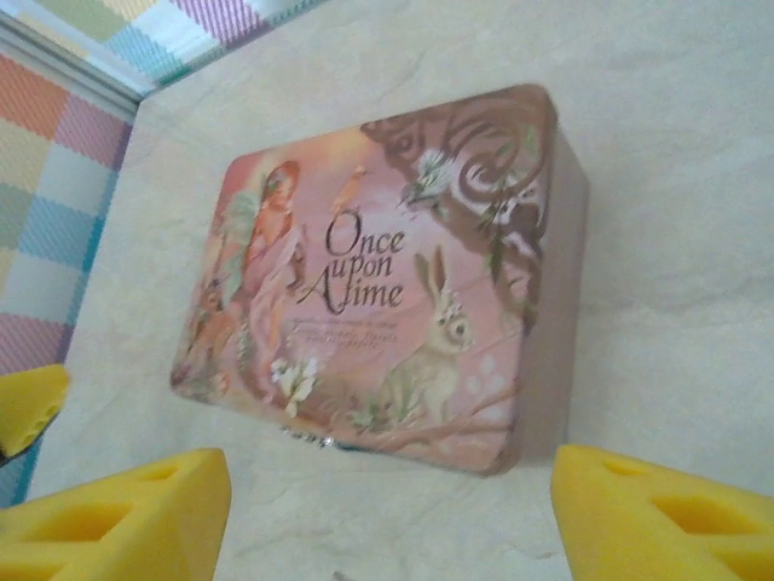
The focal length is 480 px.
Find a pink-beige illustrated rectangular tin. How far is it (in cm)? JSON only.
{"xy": [364, 315], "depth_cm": 24.3}
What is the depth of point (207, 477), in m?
0.09
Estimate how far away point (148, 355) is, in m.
0.52
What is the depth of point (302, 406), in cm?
25.1
